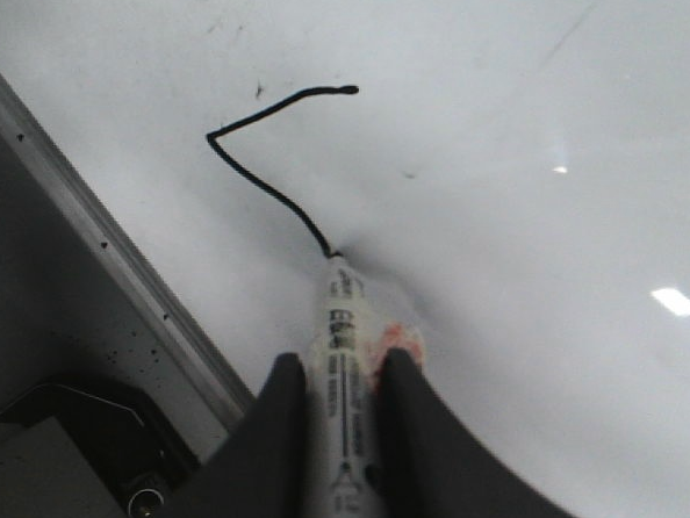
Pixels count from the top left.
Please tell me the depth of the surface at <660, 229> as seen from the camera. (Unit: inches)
~6.1 inches

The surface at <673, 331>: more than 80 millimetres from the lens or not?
yes

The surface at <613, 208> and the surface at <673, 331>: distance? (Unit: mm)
~38 millimetres

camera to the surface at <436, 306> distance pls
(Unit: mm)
~188 millimetres

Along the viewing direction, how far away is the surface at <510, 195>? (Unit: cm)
~16.8 centimetres

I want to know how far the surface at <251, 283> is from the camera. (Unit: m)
~0.219 metres

